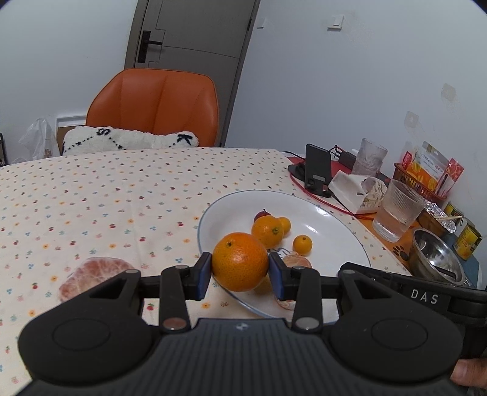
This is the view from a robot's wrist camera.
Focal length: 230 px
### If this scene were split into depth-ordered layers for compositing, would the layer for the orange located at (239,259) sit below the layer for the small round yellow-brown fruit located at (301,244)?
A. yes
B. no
B

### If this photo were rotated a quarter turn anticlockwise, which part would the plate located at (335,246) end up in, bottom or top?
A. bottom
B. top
B

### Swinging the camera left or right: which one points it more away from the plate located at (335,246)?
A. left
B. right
A

